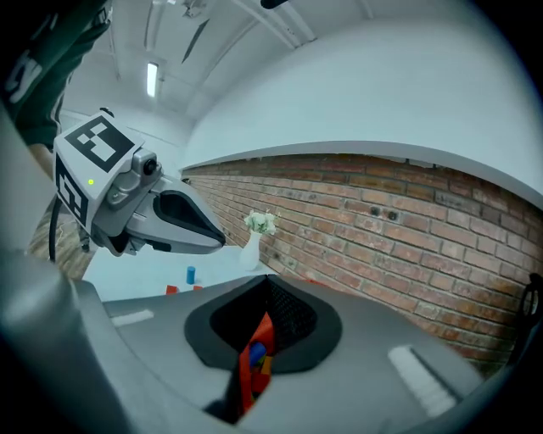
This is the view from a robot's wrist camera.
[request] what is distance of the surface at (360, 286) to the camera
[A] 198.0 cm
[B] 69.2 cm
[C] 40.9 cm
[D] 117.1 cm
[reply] C
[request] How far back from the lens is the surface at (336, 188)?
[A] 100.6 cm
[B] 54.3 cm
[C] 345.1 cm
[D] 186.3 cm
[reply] B
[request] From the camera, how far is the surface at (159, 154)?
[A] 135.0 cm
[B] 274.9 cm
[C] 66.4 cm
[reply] B
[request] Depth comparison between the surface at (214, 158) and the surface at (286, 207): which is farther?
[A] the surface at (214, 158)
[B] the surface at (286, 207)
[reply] A
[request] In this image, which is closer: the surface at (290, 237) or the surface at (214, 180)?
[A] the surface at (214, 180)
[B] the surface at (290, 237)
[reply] B
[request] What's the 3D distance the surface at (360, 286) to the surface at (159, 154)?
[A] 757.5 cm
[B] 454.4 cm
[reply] B
